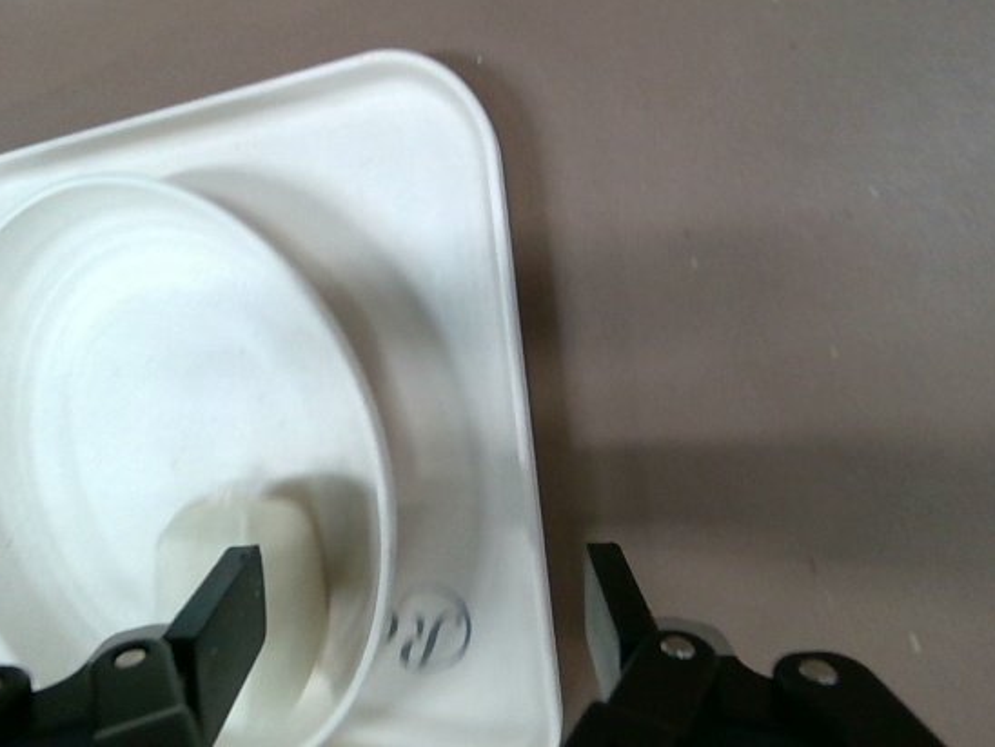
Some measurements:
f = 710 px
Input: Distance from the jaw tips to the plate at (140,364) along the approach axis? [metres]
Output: Roughly 0.087 metres
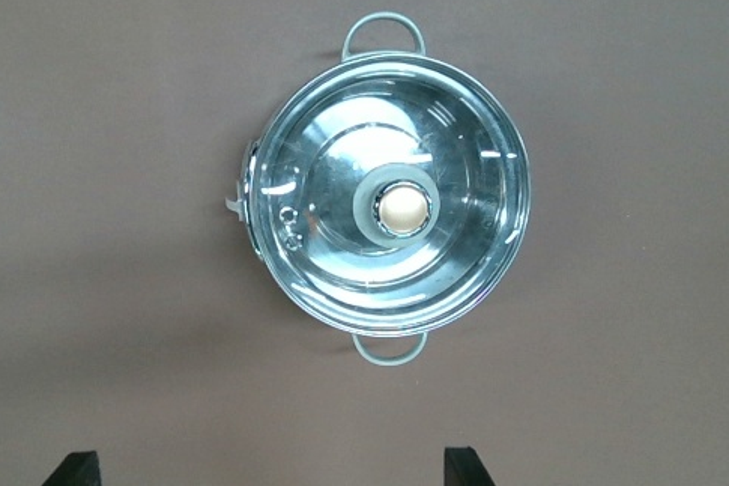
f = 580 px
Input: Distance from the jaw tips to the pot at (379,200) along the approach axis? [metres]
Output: Roughly 0.286 metres
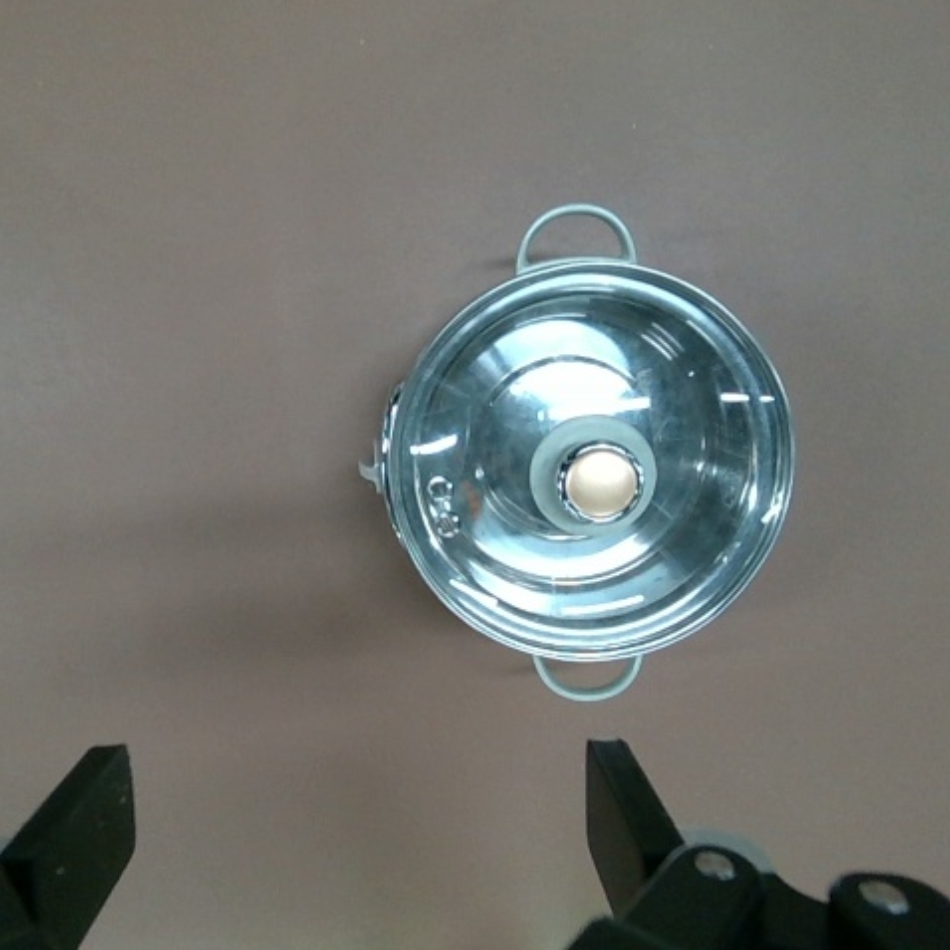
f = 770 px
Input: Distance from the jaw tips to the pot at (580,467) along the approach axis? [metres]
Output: Roughly 0.249 metres
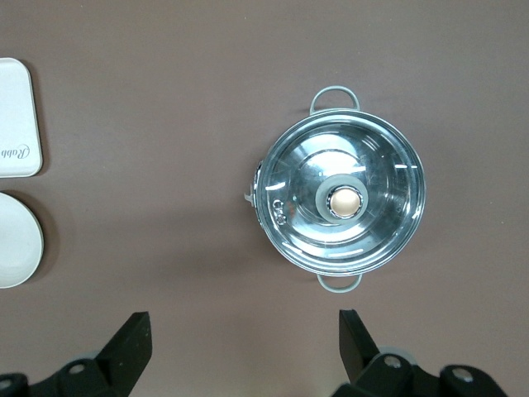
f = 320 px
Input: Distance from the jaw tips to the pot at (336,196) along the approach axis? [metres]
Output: Roughly 0.246 metres
